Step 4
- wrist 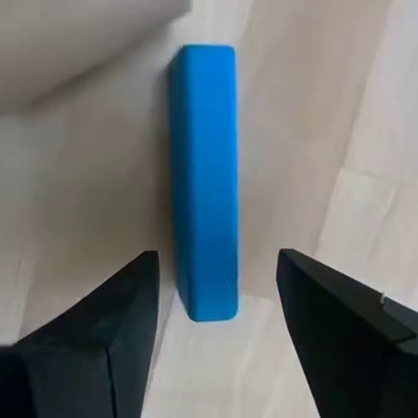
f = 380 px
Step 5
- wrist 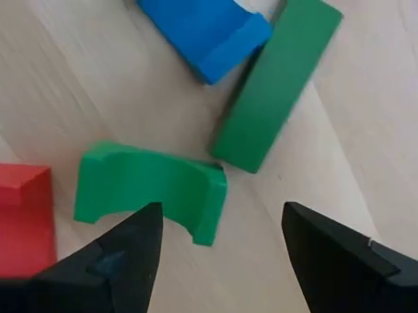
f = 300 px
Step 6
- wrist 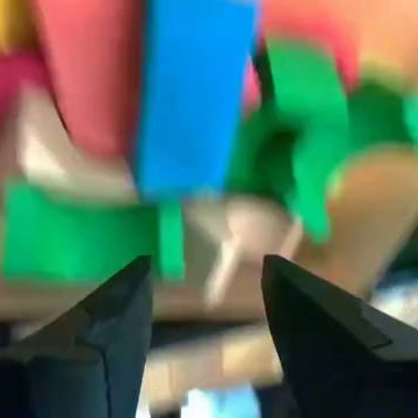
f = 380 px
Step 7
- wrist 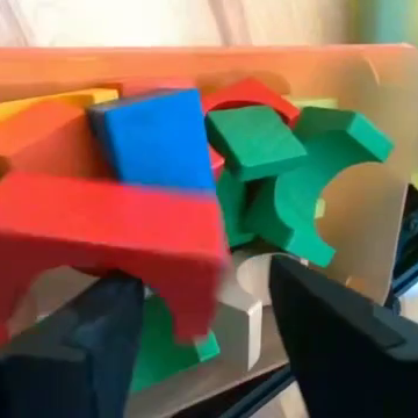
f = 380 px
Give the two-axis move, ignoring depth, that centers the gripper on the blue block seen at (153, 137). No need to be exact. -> 2 centimeters to the left, then 4 centimeters up
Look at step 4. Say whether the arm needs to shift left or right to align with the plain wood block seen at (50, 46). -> Left
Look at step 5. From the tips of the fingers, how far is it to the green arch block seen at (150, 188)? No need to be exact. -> 4 centimeters
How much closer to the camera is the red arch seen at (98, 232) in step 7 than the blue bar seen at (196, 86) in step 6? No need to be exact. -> 2 centimeters
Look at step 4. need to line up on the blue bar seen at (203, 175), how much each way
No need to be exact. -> 0 centimeters to the left, then 3 centimeters up
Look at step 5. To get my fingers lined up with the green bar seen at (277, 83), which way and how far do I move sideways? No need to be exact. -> 2 centimeters to the right
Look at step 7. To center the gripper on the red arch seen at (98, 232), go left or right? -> Left
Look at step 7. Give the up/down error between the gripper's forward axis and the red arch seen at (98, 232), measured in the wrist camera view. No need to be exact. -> 2 centimeters up
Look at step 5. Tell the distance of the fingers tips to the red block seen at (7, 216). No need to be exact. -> 10 centimeters
